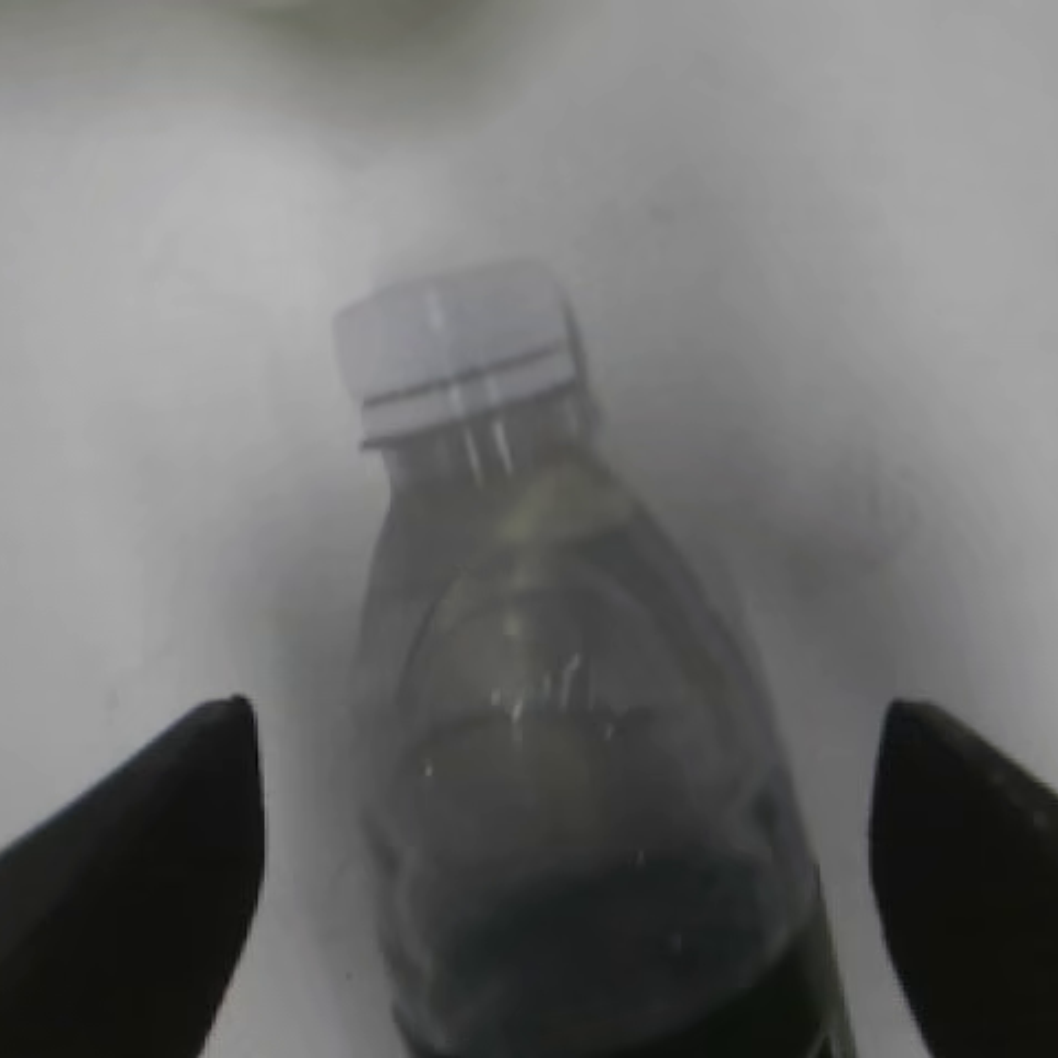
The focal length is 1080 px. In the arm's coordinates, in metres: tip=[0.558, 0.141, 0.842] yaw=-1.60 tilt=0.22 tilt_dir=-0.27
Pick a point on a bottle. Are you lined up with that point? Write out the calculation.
Bottle: pixel (587, 770)
Going straight down, the gripper lands at: (541, 668)
Offset right in the picture ≈ 0.007 m
Offset up in the picture ≈ -0.014 m
Picture right, in the arm's axes = (cos(yaw), sin(yaw)) = (cos(-1.60), sin(-1.60)) = (-0.029, -1.000)
Picture up, in the arm's axes = (-sin(yaw), cos(yaw)) = (1.000, -0.029)
Move = offset right × picture right + offset up × picture up = 0.007 × (-0.029, -1.000) + (-0.014) × (1.000, -0.029) = (-0.014, -0.007) m
Target = tip + move = (0.558, 0.141) + (-0.014, -0.007) = (0.544, 0.134) m
Distance to move = √((-0.014)² + (-0.007)²) = 0.016 m
Lined up (within 0.02 m)? 0.016 < 0.02, so yes
